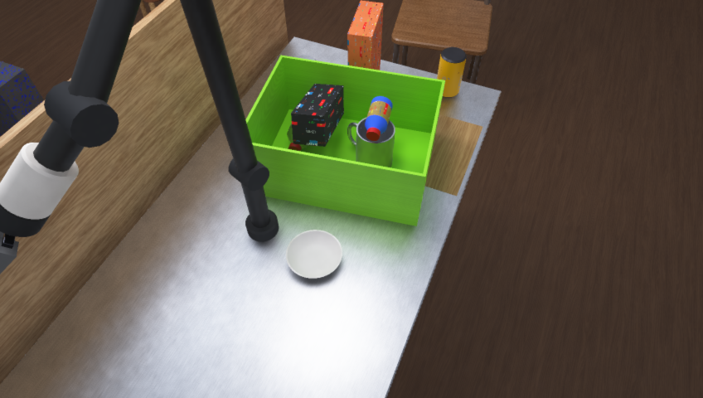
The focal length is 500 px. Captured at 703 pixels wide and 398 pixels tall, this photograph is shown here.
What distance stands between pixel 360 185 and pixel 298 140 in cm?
17.0

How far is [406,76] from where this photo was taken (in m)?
1.171

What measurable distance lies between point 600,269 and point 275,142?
60.57 inches

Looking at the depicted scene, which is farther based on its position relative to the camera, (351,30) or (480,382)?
(480,382)

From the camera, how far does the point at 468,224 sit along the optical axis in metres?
2.231

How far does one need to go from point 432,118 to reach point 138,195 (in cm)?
72.0

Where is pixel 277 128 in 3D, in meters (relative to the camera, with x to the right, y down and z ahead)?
(-0.189, -0.180, 1.278)

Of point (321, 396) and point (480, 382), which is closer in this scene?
point (321, 396)

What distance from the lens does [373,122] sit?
1097mm

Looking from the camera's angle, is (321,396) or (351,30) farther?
(351,30)

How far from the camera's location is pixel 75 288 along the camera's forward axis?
105.2 centimetres

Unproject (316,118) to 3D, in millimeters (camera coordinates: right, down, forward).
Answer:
(-74, -169, 1051)

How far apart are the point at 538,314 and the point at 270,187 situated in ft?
4.344

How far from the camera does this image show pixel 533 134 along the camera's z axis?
2572 mm

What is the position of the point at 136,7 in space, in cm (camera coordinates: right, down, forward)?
(-23.6, -21.1, 55.2)

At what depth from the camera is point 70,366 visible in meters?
0.925

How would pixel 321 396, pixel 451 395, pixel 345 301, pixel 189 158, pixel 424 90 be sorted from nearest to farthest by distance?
pixel 321 396
pixel 345 301
pixel 424 90
pixel 189 158
pixel 451 395

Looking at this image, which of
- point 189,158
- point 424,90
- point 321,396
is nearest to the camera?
point 321,396

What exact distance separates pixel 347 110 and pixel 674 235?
1.720 meters

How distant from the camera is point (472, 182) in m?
2.377

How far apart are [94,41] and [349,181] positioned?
0.597 metres

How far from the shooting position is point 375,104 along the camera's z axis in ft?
3.693

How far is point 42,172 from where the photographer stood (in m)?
0.552
